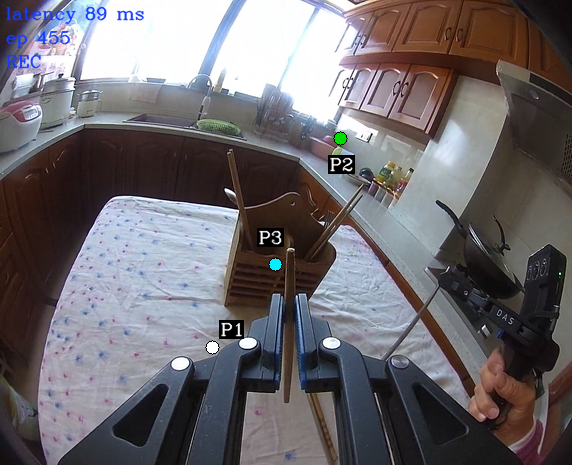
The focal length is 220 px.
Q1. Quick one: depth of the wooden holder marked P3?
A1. 30.5 centimetres.

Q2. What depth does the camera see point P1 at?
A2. 26.8 centimetres.

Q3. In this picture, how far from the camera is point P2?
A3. 184.6 centimetres.

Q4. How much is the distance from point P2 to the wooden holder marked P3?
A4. 191.1 centimetres.

